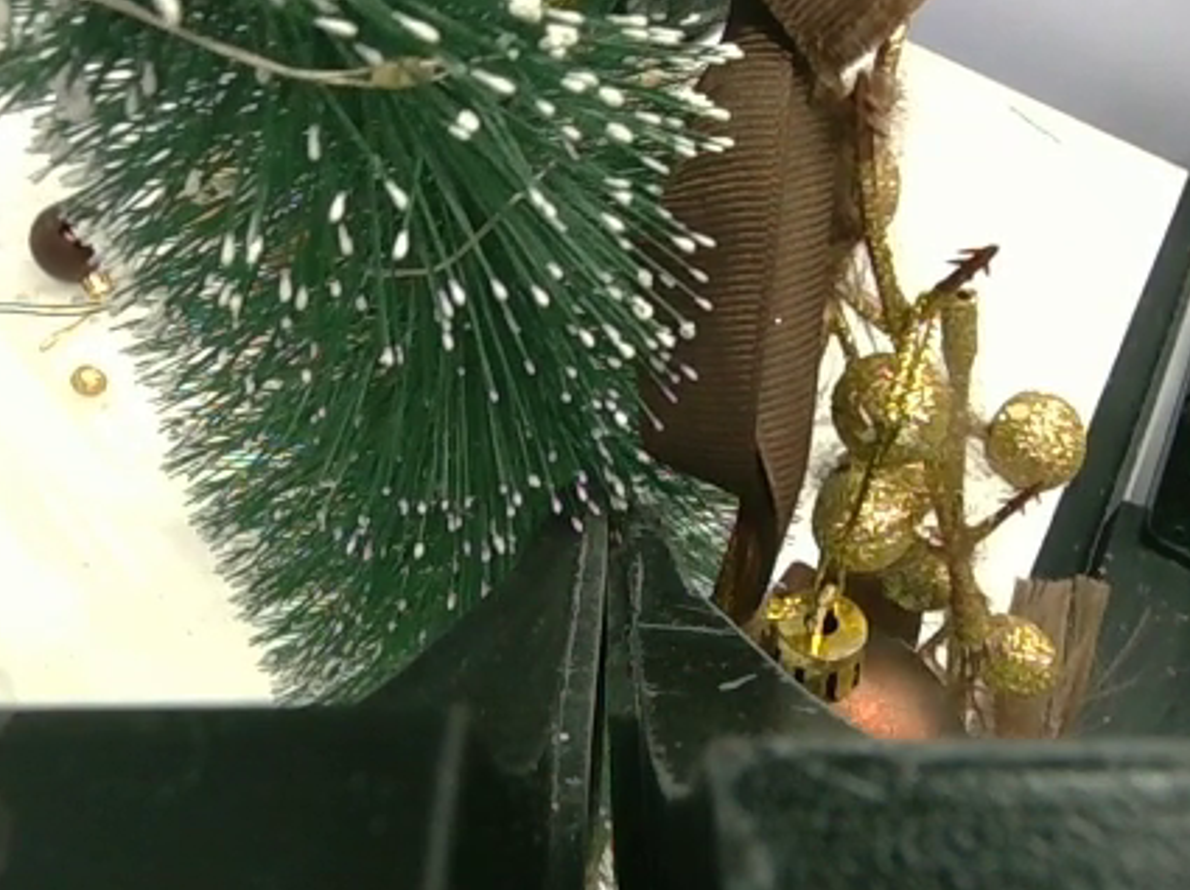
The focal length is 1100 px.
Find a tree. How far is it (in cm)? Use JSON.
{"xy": [337, 1], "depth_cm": 9.6}
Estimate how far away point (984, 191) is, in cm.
68.6
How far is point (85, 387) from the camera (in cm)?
46.0
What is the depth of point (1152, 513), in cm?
51.6
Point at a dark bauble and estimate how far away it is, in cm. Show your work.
Pixel: (57, 242)
Opposite edges: (36, 218), (82, 281)
Size in pixels = √((82 − 36)² + (281 − 218)²) = 78 px
Physical size ≈ 3.3 cm
Depth = focal length × physical size / size in pixels = 1100 × 3.3 / 78 = 46.5 cm
